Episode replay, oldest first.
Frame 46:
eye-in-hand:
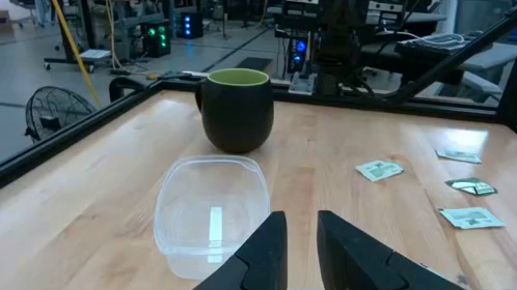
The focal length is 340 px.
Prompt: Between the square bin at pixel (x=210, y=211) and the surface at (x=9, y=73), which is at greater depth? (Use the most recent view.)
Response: surface at (x=9, y=73)

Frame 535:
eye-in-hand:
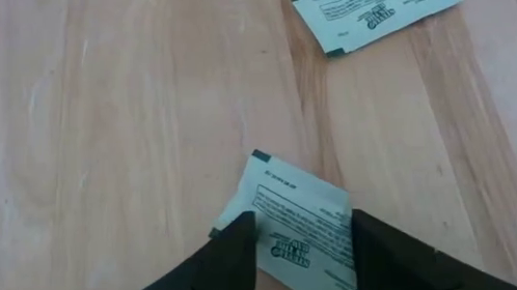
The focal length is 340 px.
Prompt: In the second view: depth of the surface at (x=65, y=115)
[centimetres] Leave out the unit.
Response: 11.1

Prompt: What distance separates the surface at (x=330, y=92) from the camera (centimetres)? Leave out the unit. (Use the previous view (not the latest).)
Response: 71.6

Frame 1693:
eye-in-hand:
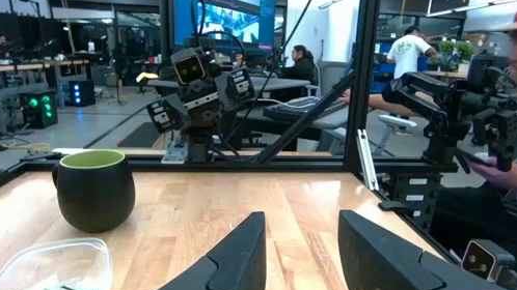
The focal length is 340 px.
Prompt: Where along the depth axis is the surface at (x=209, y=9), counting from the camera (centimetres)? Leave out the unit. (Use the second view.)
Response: 11.5

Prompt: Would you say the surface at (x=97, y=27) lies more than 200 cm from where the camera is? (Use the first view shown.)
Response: yes

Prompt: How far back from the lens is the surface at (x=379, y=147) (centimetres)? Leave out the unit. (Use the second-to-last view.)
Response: 9.6

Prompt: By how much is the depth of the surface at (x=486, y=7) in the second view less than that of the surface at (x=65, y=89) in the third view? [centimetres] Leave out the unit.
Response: 482.5

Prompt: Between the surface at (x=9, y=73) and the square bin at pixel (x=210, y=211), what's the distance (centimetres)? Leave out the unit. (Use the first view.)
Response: 409.3

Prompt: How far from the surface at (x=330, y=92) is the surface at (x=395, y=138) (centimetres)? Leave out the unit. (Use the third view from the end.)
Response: 19.5

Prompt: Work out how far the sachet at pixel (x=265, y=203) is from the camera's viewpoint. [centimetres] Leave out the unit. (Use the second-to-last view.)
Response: 9.6

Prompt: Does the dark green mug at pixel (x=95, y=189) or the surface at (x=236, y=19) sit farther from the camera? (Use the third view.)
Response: surface at (x=236, y=19)

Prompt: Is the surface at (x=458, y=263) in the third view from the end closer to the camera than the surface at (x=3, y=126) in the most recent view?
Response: yes

